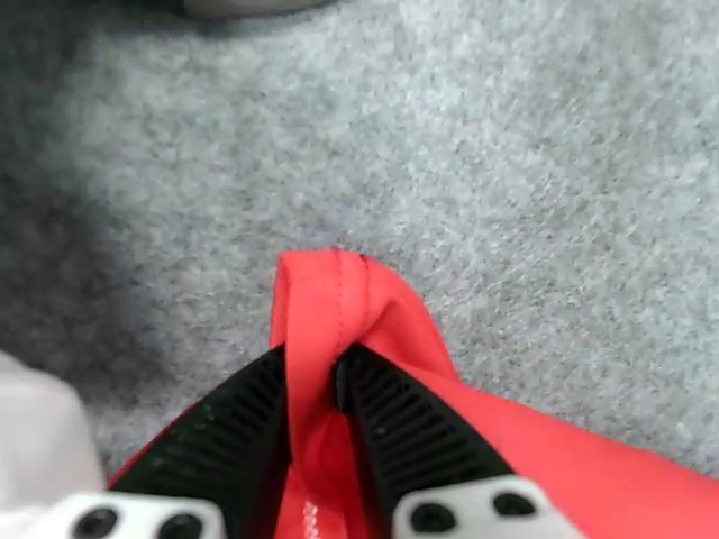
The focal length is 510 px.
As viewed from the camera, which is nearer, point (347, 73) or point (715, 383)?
point (347, 73)

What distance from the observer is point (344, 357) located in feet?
0.381

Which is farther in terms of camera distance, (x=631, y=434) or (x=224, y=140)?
(x=631, y=434)

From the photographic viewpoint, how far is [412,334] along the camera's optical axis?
121 mm

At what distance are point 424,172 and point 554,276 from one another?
0.140 feet

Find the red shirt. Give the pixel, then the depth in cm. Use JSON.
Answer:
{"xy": [338, 304], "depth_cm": 11.4}

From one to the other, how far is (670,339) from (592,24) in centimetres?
8.2

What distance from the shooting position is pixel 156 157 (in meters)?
0.108

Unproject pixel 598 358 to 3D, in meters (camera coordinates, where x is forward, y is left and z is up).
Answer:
(0.133, -0.065, -0.025)

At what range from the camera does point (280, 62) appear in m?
0.107

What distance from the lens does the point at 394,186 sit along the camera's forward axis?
0.116 metres

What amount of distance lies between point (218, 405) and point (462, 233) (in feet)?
0.217

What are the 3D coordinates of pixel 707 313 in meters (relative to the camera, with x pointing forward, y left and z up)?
(0.134, -0.094, -0.013)

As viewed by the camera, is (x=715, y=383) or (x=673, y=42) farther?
(x=715, y=383)

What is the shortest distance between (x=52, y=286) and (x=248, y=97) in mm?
59

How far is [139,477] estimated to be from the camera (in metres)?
0.078

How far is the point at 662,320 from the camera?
0.133 meters

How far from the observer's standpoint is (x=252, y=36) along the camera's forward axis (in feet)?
0.344
